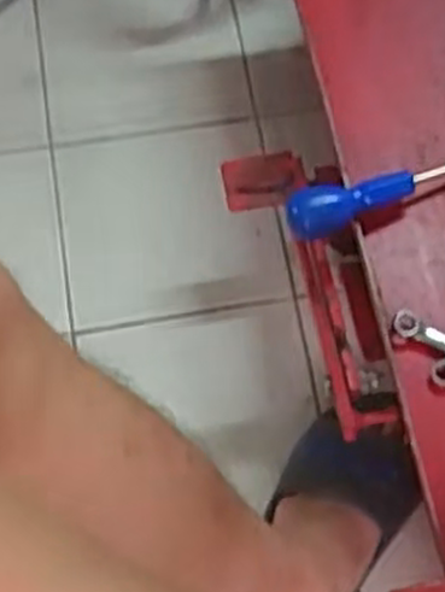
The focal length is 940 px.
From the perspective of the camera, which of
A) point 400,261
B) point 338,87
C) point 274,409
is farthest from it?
point 274,409

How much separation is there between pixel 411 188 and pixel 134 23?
0.449 meters

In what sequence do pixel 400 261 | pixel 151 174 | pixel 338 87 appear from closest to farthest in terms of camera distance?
pixel 400 261 → pixel 338 87 → pixel 151 174

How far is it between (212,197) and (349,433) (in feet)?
1.031

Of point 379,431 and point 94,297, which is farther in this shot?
point 94,297

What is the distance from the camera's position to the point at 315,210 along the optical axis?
641mm

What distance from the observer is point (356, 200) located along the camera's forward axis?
25.36 inches

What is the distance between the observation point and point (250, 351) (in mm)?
828

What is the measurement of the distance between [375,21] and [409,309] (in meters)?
0.245

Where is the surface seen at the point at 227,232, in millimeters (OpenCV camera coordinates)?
(5, -57, 851)

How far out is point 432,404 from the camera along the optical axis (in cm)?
61.0

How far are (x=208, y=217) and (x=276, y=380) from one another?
16.3cm

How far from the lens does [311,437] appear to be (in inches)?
29.98

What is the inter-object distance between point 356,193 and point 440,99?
4.75 inches

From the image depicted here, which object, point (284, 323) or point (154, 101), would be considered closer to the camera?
point (284, 323)

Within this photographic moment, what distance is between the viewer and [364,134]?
697 mm

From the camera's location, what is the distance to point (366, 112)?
2.310 feet

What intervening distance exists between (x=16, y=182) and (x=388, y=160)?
0.370 meters

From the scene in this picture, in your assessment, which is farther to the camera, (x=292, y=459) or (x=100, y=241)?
(x=100, y=241)

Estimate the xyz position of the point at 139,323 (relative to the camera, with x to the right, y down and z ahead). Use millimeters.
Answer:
(-73, 25, 837)

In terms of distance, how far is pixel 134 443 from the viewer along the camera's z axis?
420 millimetres

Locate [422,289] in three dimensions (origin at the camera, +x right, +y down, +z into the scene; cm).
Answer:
(13.8, -0.4, 63.9)

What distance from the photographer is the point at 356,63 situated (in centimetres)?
71.9
